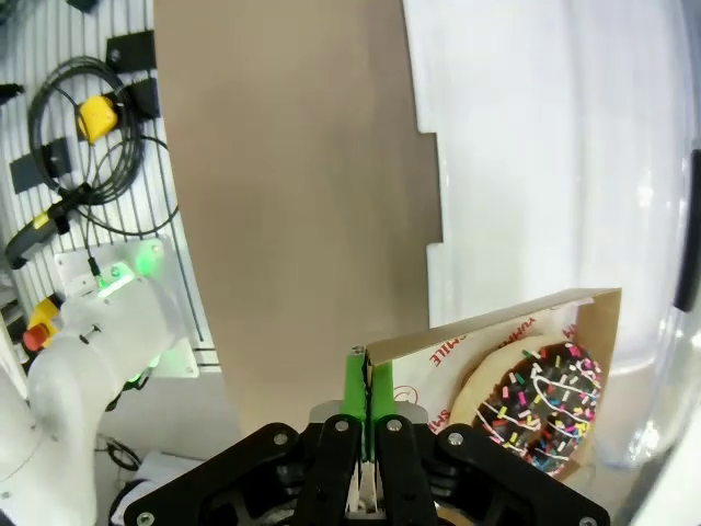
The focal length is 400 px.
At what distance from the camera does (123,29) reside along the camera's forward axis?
0.429 metres

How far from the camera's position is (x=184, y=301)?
582 millimetres

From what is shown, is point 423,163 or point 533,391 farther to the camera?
point 423,163

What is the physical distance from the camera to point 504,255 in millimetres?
370

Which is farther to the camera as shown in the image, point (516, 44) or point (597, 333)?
point (516, 44)

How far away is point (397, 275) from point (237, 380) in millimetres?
229

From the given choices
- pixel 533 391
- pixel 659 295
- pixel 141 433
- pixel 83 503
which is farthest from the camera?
pixel 141 433

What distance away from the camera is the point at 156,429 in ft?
5.776

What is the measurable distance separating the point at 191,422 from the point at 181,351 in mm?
1350

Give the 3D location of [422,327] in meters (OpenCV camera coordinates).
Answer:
(0.074, 0.057, 0.411)

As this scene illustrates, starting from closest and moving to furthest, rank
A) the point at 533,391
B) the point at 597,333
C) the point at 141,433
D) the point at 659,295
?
the point at 533,391 → the point at 597,333 → the point at 659,295 → the point at 141,433

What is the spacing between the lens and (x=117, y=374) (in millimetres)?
435

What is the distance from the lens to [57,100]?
460mm

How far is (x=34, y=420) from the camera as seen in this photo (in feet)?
0.948

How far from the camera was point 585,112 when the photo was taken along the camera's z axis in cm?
31.2

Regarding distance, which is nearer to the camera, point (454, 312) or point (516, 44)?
point (516, 44)

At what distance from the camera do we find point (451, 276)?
37.9cm

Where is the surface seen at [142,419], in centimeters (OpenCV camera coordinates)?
(-107.5, 75.3, 174.8)

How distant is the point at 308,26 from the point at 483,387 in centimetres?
32.3

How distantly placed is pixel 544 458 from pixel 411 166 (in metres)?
0.270

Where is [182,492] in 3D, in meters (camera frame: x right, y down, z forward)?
(-0.039, 0.050, 0.075)

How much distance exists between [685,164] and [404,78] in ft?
1.063

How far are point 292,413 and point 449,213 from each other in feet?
0.986
